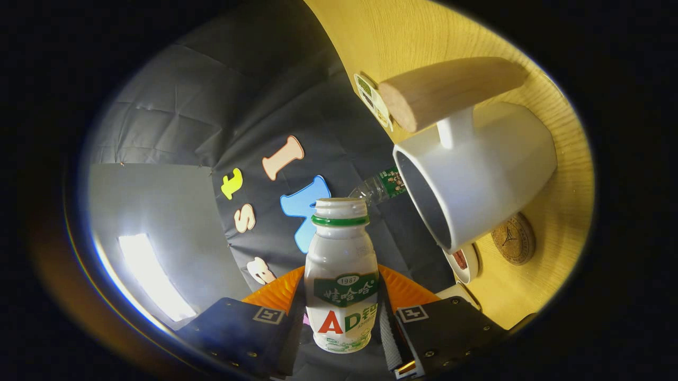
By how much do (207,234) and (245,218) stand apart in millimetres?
420

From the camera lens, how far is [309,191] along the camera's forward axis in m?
0.833

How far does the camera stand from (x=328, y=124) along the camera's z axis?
0.818 metres

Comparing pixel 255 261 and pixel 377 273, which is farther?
pixel 255 261

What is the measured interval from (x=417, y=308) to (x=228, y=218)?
130.8 centimetres

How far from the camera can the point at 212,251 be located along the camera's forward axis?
951mm

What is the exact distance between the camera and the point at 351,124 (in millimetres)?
780

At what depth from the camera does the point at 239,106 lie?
739 millimetres

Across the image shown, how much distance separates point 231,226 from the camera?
1027mm

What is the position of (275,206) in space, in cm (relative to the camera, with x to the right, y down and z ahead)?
(-37.3, 5.9, 89.9)

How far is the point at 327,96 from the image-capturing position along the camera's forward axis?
81.6 centimetres

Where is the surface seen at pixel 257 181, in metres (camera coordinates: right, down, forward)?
(-0.517, -0.110, 0.949)

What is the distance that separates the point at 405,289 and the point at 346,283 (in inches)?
1.53

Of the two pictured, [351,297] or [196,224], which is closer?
[351,297]

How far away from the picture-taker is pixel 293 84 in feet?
2.403

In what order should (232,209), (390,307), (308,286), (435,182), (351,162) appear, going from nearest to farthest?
(435,182), (390,307), (308,286), (351,162), (232,209)

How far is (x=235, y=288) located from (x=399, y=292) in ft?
4.685

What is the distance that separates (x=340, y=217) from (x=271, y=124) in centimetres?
104.1

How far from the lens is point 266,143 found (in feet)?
3.076

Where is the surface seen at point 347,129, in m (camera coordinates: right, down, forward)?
(0.018, -0.378, 0.787)

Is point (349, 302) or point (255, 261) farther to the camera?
point (255, 261)

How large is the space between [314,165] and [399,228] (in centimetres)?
51.7

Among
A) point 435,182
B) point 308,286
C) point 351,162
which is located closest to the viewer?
point 435,182
